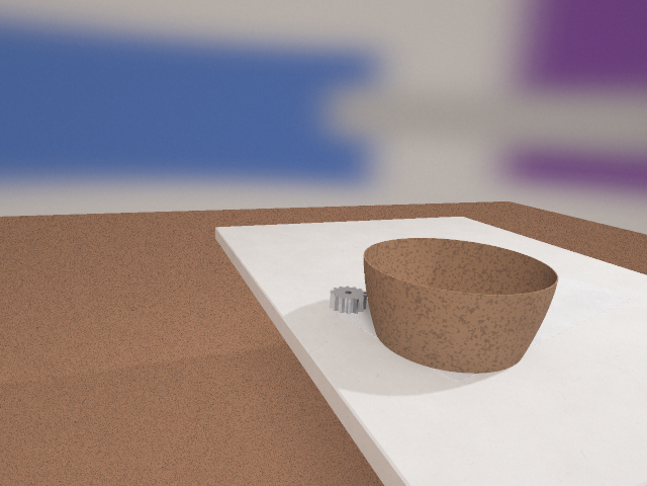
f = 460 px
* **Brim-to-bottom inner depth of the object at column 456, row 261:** 4 inches
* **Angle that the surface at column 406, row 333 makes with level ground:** 75°
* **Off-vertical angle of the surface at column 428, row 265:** 11°
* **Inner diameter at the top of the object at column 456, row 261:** 9 inches
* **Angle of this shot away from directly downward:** 75°
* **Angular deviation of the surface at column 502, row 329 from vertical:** 12°
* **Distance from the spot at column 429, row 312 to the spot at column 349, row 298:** 7 inches
